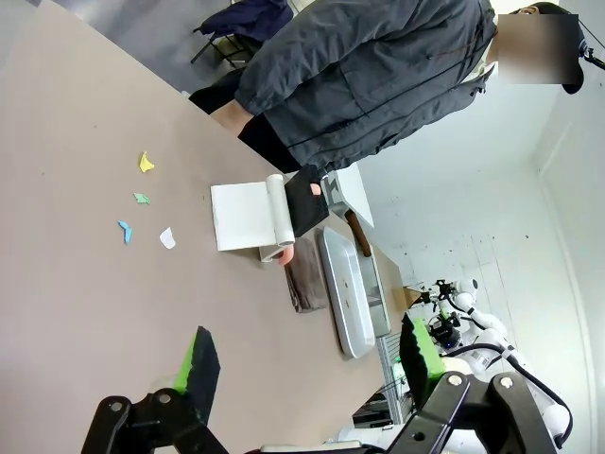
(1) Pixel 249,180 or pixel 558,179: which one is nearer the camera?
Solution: pixel 249,180
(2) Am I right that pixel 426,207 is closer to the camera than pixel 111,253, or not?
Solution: no
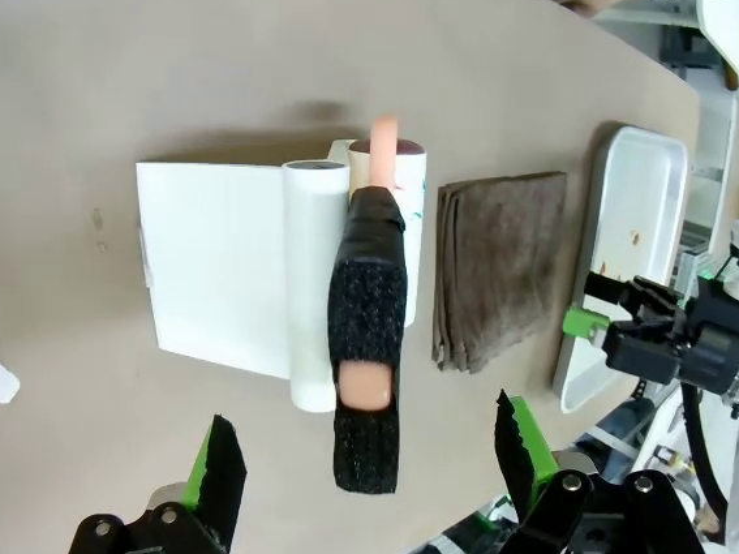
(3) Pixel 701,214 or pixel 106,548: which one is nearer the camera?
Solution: pixel 106,548
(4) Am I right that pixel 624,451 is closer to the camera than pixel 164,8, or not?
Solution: no
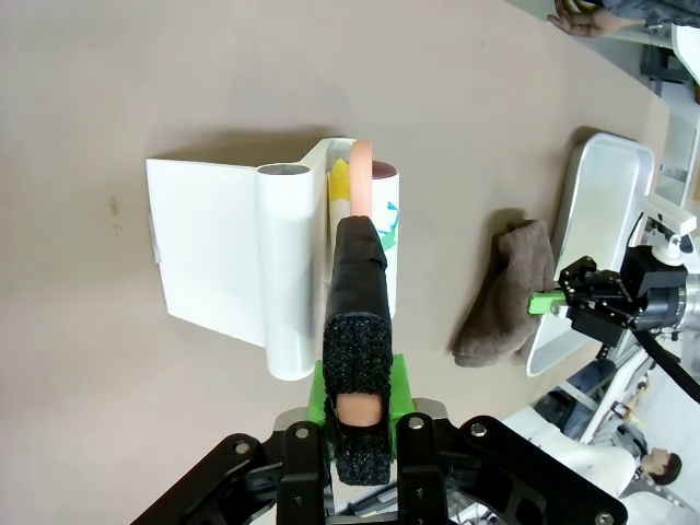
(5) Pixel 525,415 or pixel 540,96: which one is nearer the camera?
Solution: pixel 540,96
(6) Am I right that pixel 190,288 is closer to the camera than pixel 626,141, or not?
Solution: yes
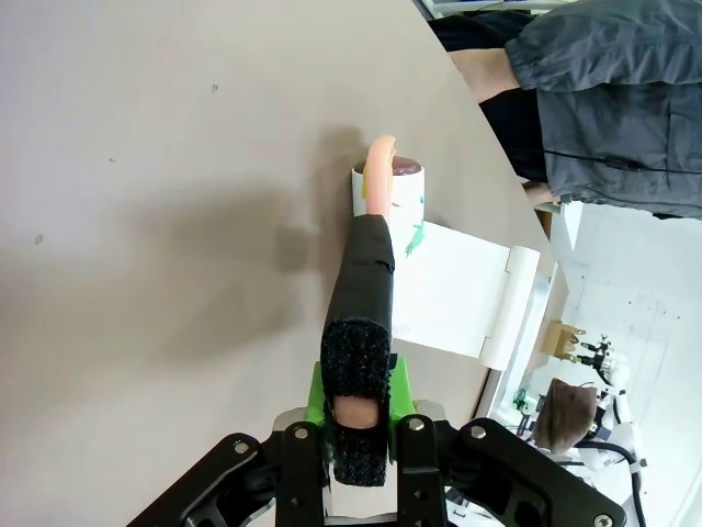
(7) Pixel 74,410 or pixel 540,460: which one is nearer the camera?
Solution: pixel 540,460
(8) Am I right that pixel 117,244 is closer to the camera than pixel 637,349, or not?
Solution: yes
